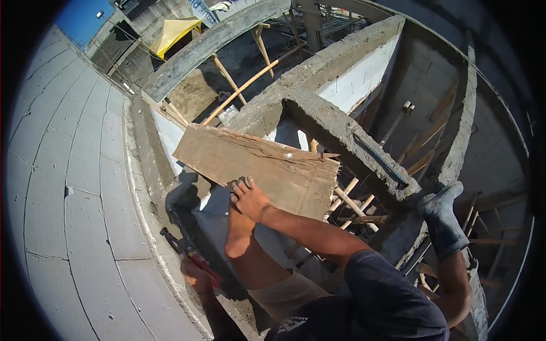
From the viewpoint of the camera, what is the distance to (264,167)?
527 mm

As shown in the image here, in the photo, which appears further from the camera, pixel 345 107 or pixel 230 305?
pixel 345 107

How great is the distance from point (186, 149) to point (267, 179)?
470mm

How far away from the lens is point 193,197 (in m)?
0.830

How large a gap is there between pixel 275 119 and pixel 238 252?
64.2 centimetres

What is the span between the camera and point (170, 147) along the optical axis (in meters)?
1.212

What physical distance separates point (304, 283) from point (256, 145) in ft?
1.481

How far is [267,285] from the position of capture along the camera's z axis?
16.29 inches

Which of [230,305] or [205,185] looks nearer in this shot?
[230,305]

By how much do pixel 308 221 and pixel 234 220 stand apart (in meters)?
0.266

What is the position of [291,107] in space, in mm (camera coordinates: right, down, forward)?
(78, -332, 808)

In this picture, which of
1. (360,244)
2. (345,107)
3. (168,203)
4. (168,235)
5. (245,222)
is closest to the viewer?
(360,244)

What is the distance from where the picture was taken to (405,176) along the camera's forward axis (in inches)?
20.78

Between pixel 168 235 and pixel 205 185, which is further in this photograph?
pixel 205 185

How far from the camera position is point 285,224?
376 mm

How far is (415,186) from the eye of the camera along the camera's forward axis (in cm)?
50.1

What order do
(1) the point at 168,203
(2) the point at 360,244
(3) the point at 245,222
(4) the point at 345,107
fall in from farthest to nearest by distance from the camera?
(4) the point at 345,107 → (1) the point at 168,203 → (3) the point at 245,222 → (2) the point at 360,244

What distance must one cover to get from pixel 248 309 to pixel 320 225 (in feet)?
1.914

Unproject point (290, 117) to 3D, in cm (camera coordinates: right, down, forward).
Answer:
(8.5, -31.8, 90.8)

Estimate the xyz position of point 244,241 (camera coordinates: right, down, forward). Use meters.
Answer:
(-0.086, 0.184, 0.463)

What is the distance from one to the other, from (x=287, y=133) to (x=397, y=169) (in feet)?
2.201

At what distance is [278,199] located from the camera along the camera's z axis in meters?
0.495

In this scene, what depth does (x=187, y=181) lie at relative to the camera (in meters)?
0.742
